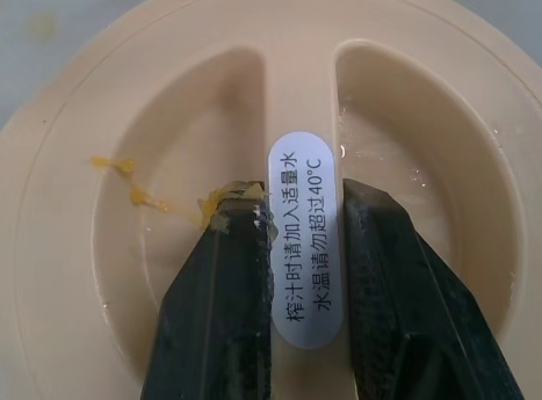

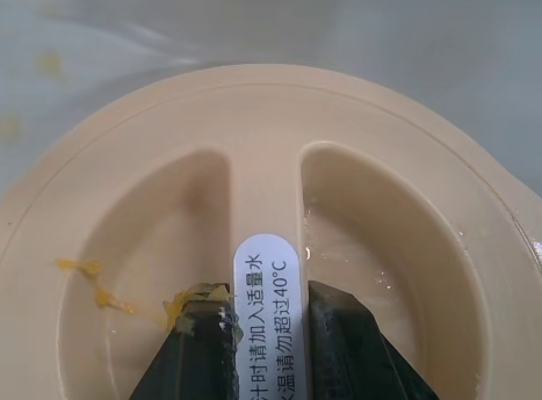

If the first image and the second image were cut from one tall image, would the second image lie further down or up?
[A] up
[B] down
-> A
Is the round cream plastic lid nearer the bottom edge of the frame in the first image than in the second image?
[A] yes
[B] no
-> B
